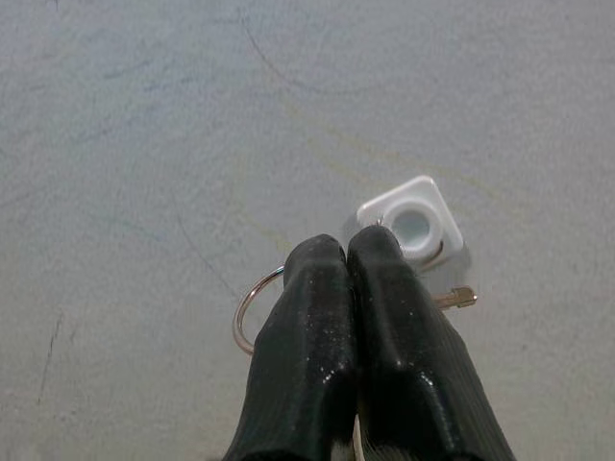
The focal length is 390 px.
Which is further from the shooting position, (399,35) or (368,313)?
(399,35)

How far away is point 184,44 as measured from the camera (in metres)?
0.200

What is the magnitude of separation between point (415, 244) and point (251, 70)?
119 millimetres

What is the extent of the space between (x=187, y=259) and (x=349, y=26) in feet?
0.466

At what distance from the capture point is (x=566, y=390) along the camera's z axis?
0.609 feet

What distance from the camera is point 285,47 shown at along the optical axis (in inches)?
7.62

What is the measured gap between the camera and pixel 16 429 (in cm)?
21.6

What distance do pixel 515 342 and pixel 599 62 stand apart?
135 mm

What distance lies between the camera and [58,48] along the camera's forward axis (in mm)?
207

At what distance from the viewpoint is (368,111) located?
0.191 m

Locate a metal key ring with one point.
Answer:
(252,305)

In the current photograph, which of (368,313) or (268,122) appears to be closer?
(368,313)

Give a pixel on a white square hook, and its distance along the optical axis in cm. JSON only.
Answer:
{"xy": [412, 221], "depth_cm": 18.9}

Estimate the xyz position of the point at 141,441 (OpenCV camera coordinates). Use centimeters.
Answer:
(-8.9, 11.7, 20.8)

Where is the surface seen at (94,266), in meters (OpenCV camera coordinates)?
(-0.114, 0.023, 0.209)

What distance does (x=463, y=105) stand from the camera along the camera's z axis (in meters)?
0.186

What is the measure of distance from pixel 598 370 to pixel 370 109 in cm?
16.5

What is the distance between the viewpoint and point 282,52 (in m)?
0.194
